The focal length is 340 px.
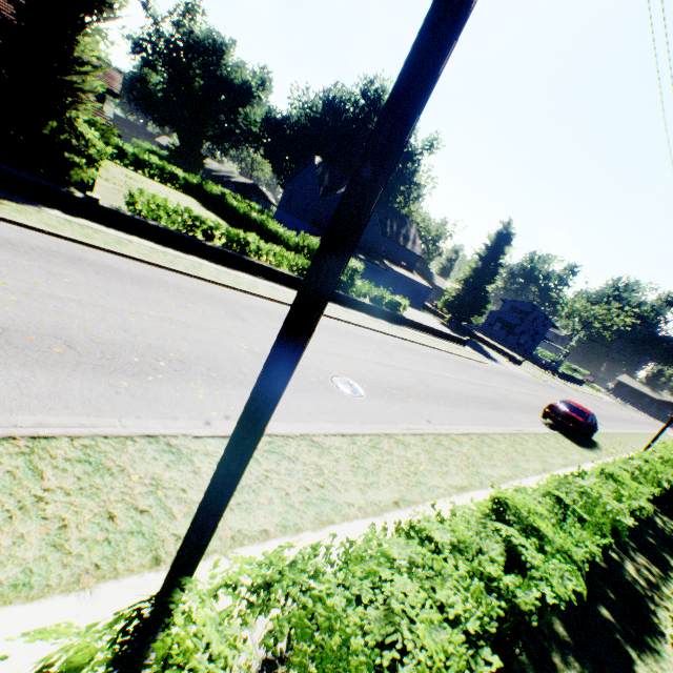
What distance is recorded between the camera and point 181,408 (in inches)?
231

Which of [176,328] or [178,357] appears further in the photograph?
[176,328]

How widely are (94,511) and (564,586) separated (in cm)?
502

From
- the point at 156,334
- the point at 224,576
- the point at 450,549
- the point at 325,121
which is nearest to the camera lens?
the point at 224,576

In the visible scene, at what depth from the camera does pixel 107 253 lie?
35.9ft

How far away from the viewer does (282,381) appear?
2.44 m

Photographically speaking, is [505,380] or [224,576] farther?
[505,380]

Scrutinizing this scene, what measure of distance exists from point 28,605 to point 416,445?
7427 millimetres

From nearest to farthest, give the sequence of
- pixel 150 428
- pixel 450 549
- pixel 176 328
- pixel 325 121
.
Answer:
pixel 450 549
pixel 150 428
pixel 176 328
pixel 325 121

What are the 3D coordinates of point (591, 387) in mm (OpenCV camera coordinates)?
(56268, 11254, 74250)

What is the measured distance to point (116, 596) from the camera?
303cm

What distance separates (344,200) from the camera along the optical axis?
211 centimetres

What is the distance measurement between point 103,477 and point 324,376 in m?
6.56

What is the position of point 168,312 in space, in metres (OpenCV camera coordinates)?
(-4.51, -0.64, 9.05)

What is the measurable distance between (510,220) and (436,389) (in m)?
39.8

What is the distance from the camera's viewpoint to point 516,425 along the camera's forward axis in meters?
15.5

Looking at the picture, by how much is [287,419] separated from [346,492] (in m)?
2.06

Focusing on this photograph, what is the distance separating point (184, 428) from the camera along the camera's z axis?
5.47m

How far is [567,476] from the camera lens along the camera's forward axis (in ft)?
20.5

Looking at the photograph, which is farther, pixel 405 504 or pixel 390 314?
pixel 390 314

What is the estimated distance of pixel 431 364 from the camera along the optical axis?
18.8 m

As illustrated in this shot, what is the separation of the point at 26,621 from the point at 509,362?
4381cm

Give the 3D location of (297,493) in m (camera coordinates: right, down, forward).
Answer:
(-0.60, 2.41, 5.16)
